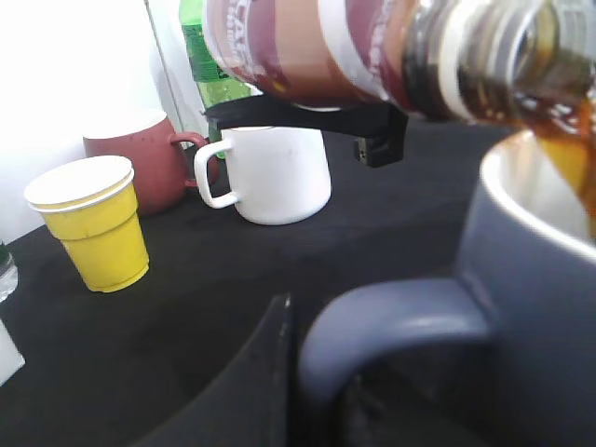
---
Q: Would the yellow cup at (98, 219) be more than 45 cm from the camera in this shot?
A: No
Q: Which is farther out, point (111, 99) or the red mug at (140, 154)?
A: Point (111, 99)
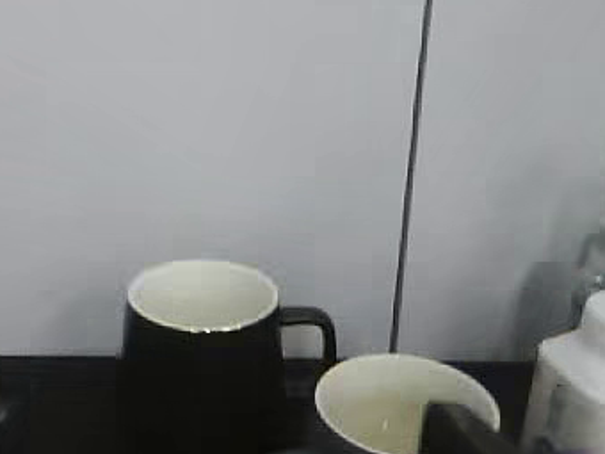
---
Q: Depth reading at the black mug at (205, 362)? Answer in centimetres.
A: 42.4 cm
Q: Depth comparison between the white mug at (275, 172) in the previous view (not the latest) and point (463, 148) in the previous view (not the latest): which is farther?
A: Point (463, 148) in the previous view (not the latest)
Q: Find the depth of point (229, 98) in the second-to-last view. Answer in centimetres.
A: 49.8 cm
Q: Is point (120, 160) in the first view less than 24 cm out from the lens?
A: No
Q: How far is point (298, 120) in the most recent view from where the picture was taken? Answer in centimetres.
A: 51.8 cm
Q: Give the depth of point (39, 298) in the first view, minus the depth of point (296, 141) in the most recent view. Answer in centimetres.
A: -18.0 cm
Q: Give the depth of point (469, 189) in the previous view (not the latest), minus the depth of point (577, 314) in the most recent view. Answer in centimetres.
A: -11.5 cm
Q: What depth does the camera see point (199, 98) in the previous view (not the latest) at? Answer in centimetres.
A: 60.9 cm
